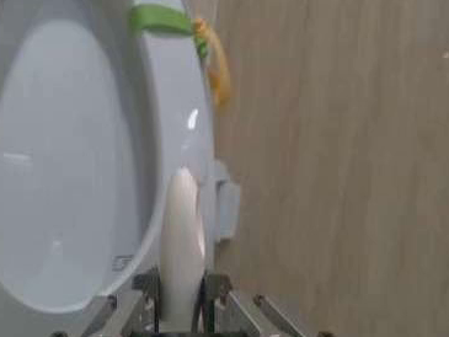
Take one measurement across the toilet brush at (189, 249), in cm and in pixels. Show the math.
True size: about 2.0 cm
Endpoints: (160, 249), (206, 249)
Size in pixels = 206 - 160 = 46 px
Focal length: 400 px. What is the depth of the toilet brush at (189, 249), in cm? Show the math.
Depth = focal length * true size / size in pixels = 400 * 2.0 / 46 = 17.4 cm
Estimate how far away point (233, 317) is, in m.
0.16
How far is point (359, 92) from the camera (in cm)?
68.2
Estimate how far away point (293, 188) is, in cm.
77.4
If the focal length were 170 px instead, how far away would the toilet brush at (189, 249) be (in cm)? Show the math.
Depth = focal length * true size / size in pixels = 170 * 2.0 / 46 = 7.4 cm
